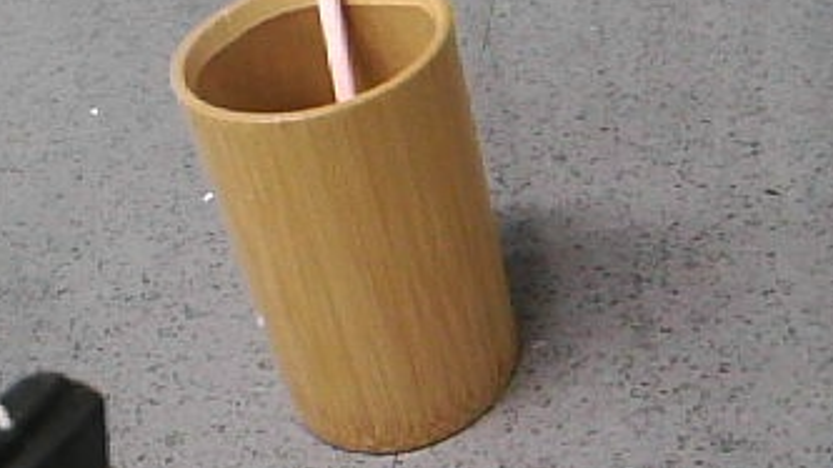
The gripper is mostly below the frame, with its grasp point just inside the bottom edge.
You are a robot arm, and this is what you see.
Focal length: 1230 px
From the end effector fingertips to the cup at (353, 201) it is 22cm.
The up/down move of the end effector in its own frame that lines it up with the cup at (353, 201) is 7cm down.
